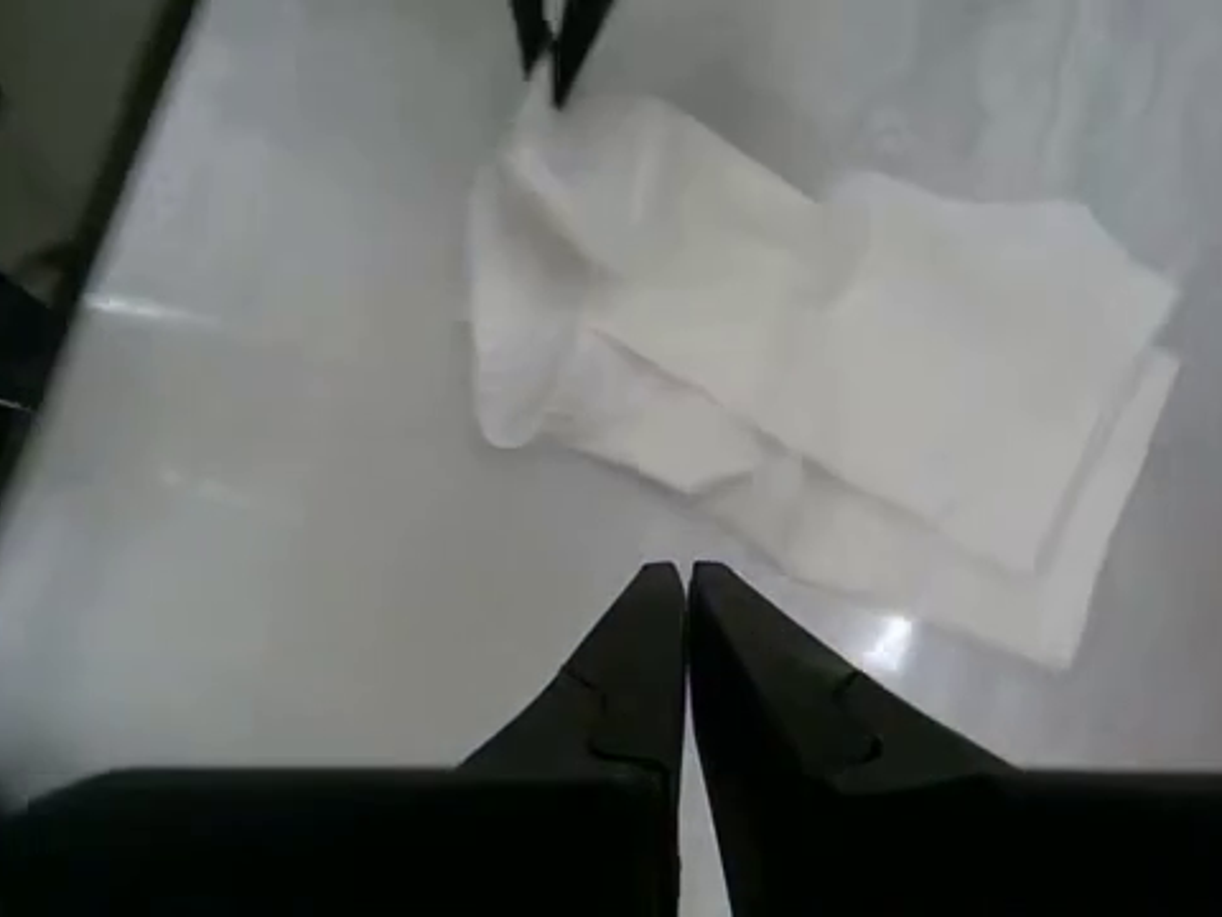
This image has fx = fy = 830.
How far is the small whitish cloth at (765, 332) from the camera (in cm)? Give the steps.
True size ~ 28.1 cm
Edges: (471, 231), (1141, 462)
Size in the image = sqrt((1141 - 471)**2 + (462 - 231)**2) = 709 px
Depth = focal length * true size / size in the image = 830 * 28.1 / 709 = 32.9 cm
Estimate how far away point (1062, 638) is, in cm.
30.3
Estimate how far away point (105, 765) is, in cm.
34.0
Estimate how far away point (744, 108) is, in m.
0.346
